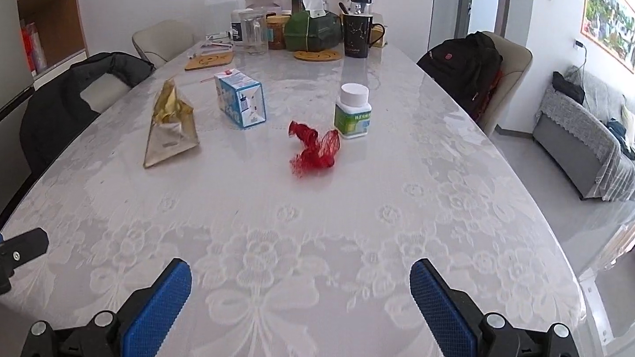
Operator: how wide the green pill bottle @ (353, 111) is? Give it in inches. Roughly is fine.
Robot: 2 in
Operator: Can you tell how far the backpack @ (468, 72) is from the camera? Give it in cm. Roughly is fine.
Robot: 76 cm
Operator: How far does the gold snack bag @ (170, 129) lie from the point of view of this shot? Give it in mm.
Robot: 302 mm
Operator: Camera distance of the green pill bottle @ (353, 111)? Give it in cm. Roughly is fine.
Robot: 34 cm
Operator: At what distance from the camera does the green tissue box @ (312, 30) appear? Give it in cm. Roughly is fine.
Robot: 68 cm
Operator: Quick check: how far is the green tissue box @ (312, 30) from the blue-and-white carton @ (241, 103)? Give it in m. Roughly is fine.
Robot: 0.46 m
